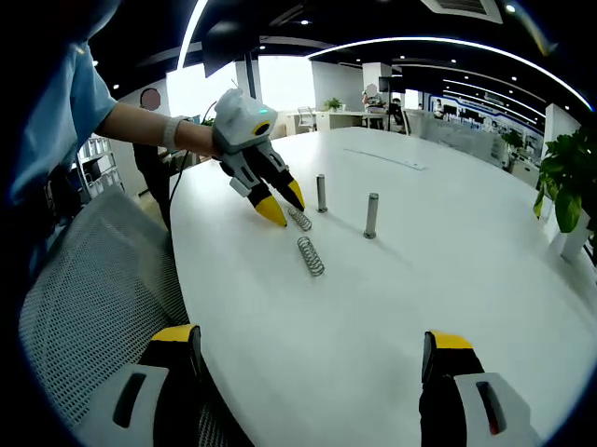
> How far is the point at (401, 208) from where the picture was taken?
Around 28.9cm.
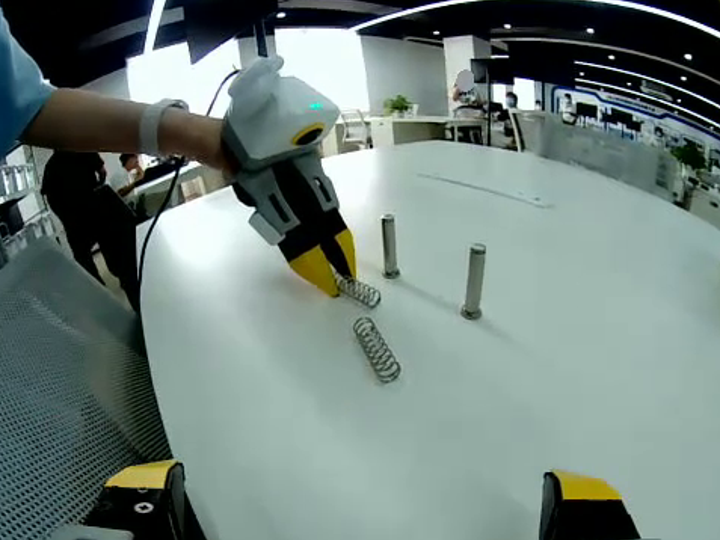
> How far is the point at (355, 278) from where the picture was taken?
Around 28.7cm.
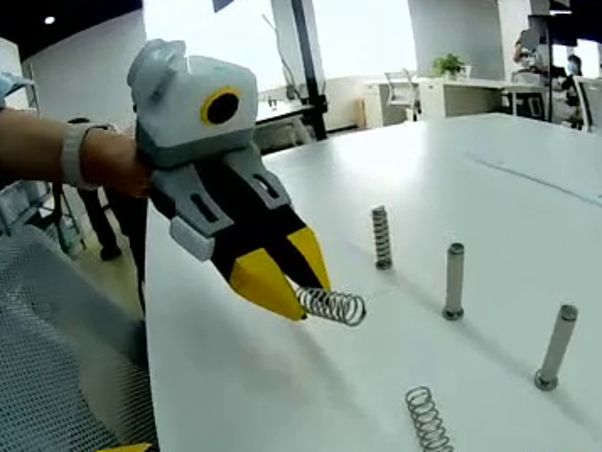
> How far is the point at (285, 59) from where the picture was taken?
Around 417.9cm.
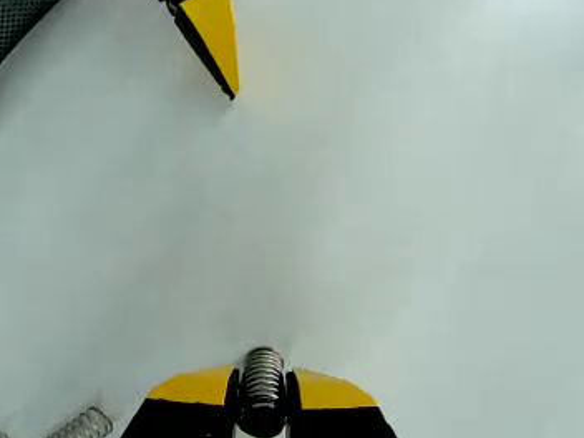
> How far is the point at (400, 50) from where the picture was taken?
Around 17.5cm.
